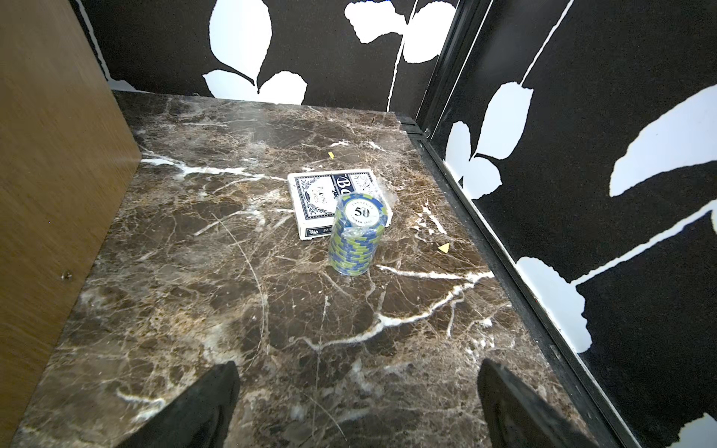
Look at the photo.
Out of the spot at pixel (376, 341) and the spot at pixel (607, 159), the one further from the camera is the spot at pixel (607, 159).
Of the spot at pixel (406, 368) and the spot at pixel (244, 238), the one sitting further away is the spot at pixel (244, 238).
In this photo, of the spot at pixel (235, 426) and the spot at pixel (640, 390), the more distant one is the spot at pixel (640, 390).
